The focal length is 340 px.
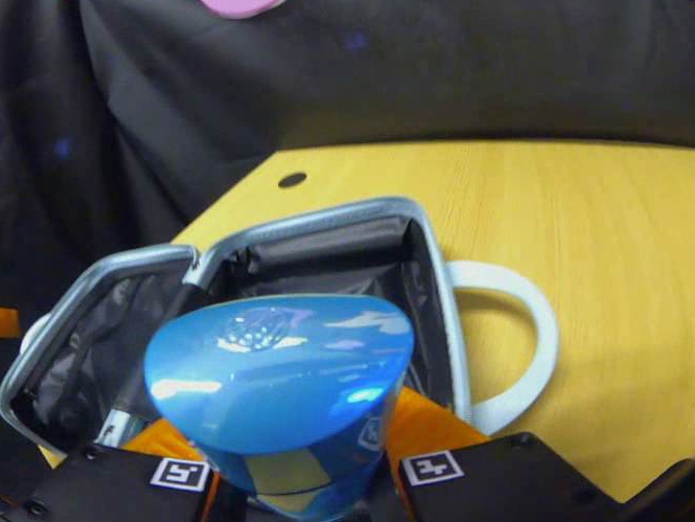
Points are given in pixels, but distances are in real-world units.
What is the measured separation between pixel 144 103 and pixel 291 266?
633 mm

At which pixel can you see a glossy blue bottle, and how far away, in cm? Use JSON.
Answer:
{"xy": [276, 381], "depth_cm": 5.7}

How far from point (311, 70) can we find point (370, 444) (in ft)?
1.972

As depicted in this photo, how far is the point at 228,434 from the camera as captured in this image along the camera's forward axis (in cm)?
5.0

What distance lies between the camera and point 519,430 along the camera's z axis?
7.75 inches

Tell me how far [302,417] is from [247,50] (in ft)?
2.137

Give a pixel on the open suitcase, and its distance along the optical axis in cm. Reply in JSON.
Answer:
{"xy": [261, 259], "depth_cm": 36.9}

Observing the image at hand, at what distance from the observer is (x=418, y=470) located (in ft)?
0.225

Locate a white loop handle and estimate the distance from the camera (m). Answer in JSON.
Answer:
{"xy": [545, 334], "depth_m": 0.202}

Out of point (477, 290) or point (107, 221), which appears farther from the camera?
point (107, 221)

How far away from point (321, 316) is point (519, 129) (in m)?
0.559

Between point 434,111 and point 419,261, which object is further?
point 434,111

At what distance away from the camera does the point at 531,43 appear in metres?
0.337

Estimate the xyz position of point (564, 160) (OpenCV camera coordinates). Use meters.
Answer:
(0.349, -0.164, 0.422)

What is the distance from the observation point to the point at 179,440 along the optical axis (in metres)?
0.082

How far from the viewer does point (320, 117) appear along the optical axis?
22.59 inches

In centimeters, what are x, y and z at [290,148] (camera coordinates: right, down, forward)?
(-11.6, -26.7, 65.2)

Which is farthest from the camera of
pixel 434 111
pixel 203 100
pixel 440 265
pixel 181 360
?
pixel 203 100

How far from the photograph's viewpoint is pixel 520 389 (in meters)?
0.186

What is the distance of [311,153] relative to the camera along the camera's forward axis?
65.8 cm
